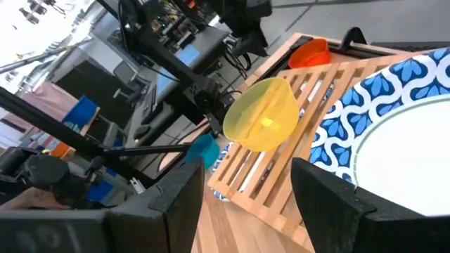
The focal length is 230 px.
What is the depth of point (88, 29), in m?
4.29
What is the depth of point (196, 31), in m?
1.46
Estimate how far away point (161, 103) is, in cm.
118.9
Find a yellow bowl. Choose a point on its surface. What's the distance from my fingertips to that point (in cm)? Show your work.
Where the fingertips would meet: at (249, 166), depth ≈ 10.9 cm
Yellow bowl: at (264, 115), depth ≈ 36.7 cm
Ahead = object depth - fingertip depth = 36.7 - 10.9 = 25.8 cm
Right of the fingertips ≈ 4.9 cm
Down from the fingertips ≈ -3.8 cm
Total distance = √(ahead² + right² + down²) = √(25.8² + 4.9² + (-3.8)²) = 26.5 cm
